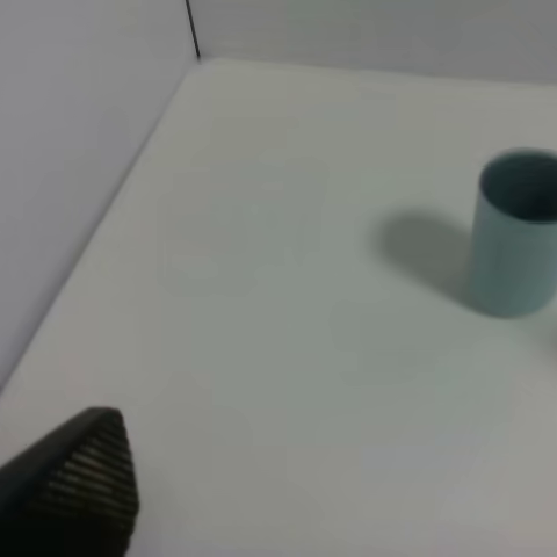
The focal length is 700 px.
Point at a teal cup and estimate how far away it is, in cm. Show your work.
Pixel: (529, 238)
Edges: (516, 315), (541, 151)
Size in the image = √((541 - 516)² + (315 - 151)²) = 166 px
Physical size ≈ 11.3 cm
Distance = focal length × physical size / size in the image = 700 × 11.3 / 166 = 47.7 cm
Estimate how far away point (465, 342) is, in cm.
49.0
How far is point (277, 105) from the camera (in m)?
0.702
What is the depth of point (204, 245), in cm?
56.0
